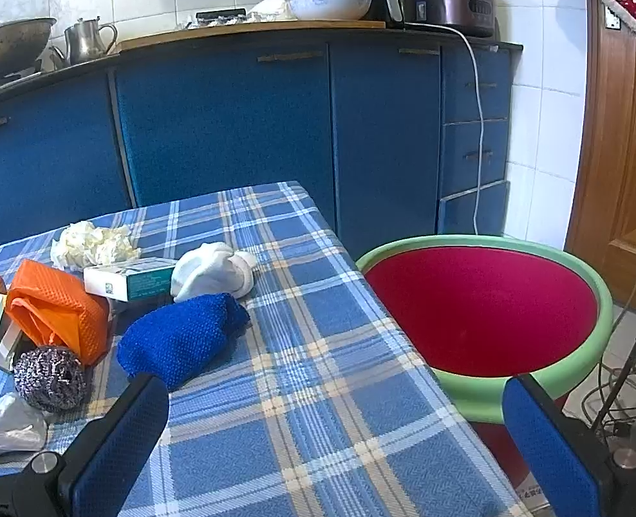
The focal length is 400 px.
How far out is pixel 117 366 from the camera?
0.248m

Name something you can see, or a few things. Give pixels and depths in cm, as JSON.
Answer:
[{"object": "basin", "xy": [485, 313], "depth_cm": 44.5}]

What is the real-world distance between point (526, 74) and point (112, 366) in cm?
143.7

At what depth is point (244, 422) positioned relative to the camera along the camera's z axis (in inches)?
7.93

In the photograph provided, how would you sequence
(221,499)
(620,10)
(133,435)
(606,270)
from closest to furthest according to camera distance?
(133,435)
(221,499)
(620,10)
(606,270)

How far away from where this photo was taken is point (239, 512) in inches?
6.05

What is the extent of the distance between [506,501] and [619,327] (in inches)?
46.50

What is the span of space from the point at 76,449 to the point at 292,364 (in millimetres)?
180

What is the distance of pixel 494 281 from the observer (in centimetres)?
43.1

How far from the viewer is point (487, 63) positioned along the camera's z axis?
1078mm

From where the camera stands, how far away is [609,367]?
2.742ft

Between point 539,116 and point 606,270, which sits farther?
point 539,116

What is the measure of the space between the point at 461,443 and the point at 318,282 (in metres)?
0.179

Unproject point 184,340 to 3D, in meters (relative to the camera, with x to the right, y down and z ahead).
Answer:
(-0.083, 0.050, 0.232)

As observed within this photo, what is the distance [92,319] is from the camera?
0.814 feet

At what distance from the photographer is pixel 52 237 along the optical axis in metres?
0.476

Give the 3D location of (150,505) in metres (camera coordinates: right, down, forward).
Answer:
(-0.085, 0.122, 0.155)

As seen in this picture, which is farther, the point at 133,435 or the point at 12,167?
the point at 12,167
